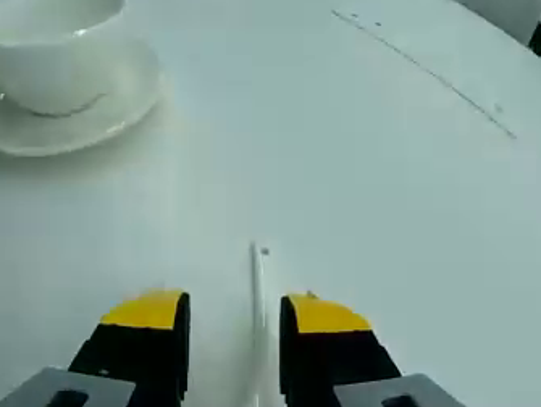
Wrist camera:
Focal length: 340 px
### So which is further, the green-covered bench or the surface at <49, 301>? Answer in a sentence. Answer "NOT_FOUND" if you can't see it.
NOT_FOUND

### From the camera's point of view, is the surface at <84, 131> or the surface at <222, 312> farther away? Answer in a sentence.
Of the surface at <222, 312> and the surface at <84, 131>, the one with the larger depth is the surface at <84, 131>.

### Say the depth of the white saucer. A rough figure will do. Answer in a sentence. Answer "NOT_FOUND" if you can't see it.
The distance between the lens and the white saucer is 16 cm.

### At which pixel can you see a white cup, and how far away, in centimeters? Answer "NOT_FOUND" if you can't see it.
<46, 42>, 12 cm

